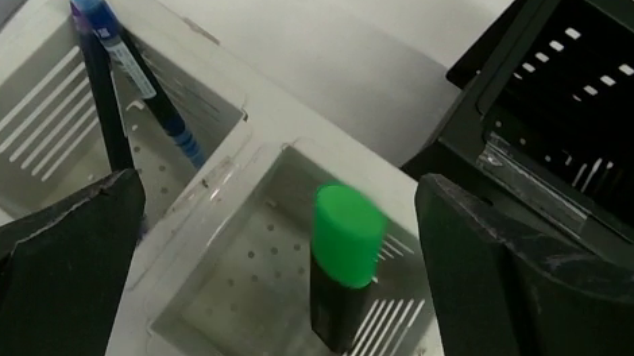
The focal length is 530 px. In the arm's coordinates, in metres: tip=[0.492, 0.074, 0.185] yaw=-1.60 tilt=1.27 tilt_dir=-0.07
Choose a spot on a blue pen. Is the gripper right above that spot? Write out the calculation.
Blue pen: pixel (122, 47)
Spot straight below the gripper: (247, 258)
Gap right in the image ≈ -0.055 m
Gap up in the image ≈ 0.058 m
Image right, in the arm's axes = (cos(yaw), sin(yaw)) = (cos(-1.60), sin(-1.60)) = (-0.029, -1.000)
Image up, in the arm's axes = (-sin(yaw), cos(yaw)) = (1.000, -0.029)
Move = gap right × image right + gap up × image up = -0.055 × (-0.029, -1.000) + 0.058 × (1.000, -0.029) = (0.060, 0.053) m
Goal = tip + move = (0.492, 0.074) + (0.060, 0.053) = (0.552, 0.127) m
Distance to move = √(0.060² + 0.053²) = 0.080 m
Lined up (within 0.02 m)? 0.080 ≥ 0.02, so no
